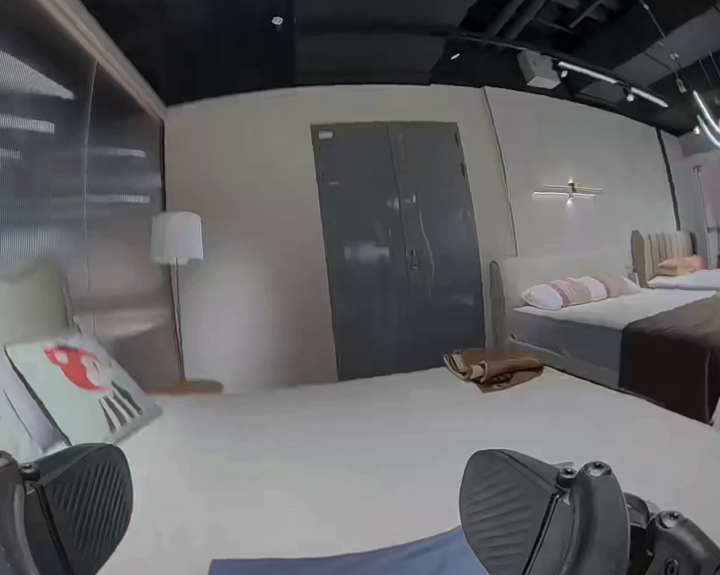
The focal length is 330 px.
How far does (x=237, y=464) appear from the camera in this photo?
0.666 meters

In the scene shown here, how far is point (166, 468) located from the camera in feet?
2.038

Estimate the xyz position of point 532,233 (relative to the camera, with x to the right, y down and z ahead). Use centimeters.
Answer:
(180.3, -55.4, 321.0)

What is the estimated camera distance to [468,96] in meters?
3.102

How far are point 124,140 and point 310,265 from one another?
183.1 cm

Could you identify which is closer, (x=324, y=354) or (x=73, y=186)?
(x=73, y=186)

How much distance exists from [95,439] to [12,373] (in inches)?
12.58

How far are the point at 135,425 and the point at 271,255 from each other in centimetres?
210.8

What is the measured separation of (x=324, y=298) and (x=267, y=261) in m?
0.589

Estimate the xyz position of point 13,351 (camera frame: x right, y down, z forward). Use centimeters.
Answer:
(-94.1, 17.9, 56.6)

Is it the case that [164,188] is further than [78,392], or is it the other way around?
[164,188]

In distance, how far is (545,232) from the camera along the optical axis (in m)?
3.235

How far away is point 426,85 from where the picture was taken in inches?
119.11

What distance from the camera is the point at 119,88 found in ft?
5.699

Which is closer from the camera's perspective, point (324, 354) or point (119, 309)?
point (119, 309)

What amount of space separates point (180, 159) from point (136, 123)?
1.994 feet

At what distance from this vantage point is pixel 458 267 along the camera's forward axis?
3090 millimetres

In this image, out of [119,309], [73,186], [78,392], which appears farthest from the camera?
[119,309]

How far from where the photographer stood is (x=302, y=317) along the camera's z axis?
2.829m

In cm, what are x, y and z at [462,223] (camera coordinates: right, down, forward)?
(98.8, -60.3, 309.1)

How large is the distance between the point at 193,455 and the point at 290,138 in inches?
109.31

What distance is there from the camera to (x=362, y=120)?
9.570 ft

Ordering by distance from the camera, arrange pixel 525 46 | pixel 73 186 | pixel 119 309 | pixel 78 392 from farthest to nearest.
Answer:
pixel 525 46
pixel 119 309
pixel 73 186
pixel 78 392
